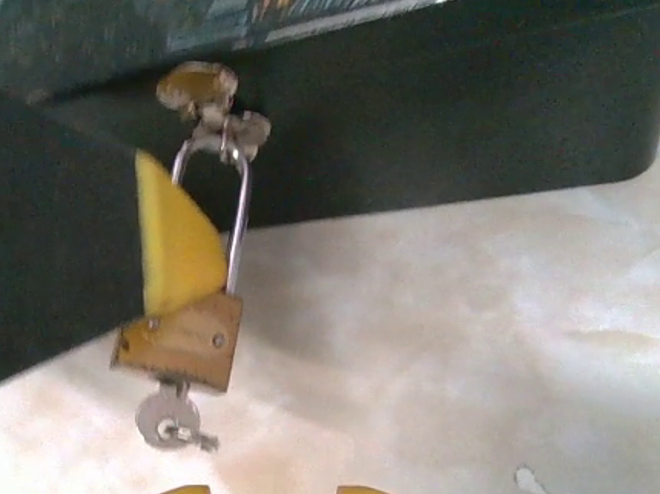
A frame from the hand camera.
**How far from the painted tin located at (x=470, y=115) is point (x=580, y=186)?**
4.8 cm.

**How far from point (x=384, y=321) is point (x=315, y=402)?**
3.4 cm.

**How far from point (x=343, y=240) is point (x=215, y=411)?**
7.5 cm.

